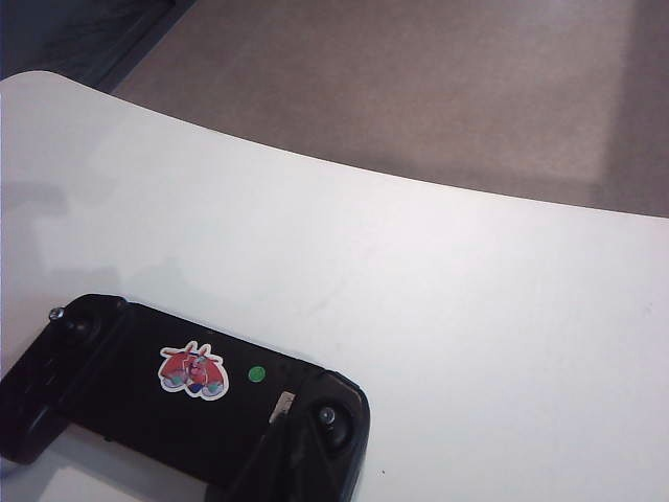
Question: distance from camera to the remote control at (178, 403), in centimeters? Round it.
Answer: 27 cm

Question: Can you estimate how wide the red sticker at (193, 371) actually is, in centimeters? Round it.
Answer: 4 cm

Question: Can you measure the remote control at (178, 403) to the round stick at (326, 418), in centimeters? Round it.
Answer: 9 cm

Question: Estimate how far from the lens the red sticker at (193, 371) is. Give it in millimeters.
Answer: 278 mm

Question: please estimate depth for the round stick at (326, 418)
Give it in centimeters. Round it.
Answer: 24 cm

